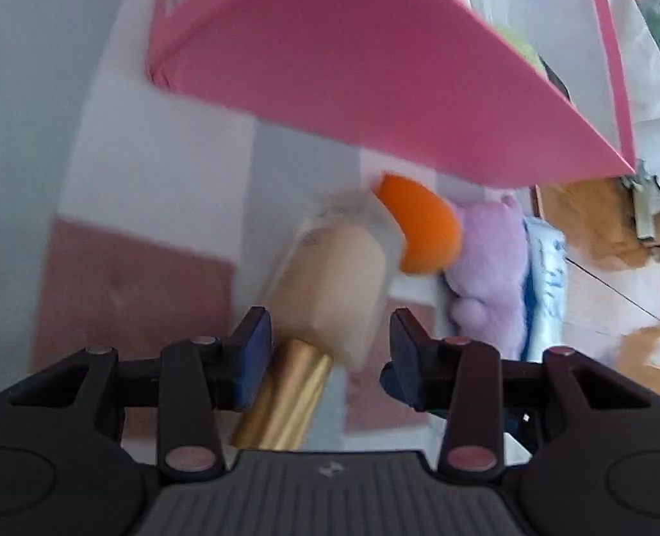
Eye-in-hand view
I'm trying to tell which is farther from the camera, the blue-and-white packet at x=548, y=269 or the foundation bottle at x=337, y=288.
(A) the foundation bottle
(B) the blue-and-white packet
B

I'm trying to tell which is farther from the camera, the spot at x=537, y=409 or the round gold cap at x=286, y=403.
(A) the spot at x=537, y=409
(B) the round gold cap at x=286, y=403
B

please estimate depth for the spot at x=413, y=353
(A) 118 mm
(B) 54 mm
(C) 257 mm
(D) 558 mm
A

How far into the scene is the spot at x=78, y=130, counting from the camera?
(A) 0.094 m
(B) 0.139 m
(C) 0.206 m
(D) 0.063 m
B

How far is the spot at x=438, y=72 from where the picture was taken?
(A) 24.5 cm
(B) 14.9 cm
B

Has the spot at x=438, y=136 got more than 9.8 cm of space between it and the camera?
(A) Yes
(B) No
A

